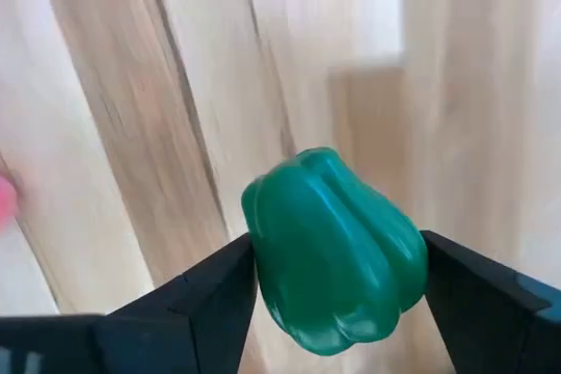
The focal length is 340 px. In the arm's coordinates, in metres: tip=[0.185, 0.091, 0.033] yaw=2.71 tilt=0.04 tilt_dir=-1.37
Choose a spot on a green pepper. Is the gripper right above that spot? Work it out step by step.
Green pepper: pixel (336, 263)
Where the gripper would land: (344, 245)
Error right in the picture ≈ -0.004 m
Error up in the picture ≈ 0.008 m (as if seen from straight overhead; perspective puts the point's pixel below the landing spot)
Picture right, in the arm's axes = (cos(yaw), sin(yaw)) = (cos(2.71), sin(2.71)) = (-0.908, 0.418)
Picture up, in the arm's axes = (-sin(yaw), cos(yaw)) = (-0.418, -0.908)
Move = error right × picture right + error up × picture up = -0.004 × (-0.908, 0.418) + 0.008 × (-0.418, -0.908) = (0.000, -0.009) m
Goal = tip + move = (0.185, 0.091) + (0.000, -0.009) = (0.185, 0.082) m
Distance to move = √(0.000² + (-0.009)²) = 0.009 m
Lined up (within 0.02 m)? 0.009 < 0.02, so yes
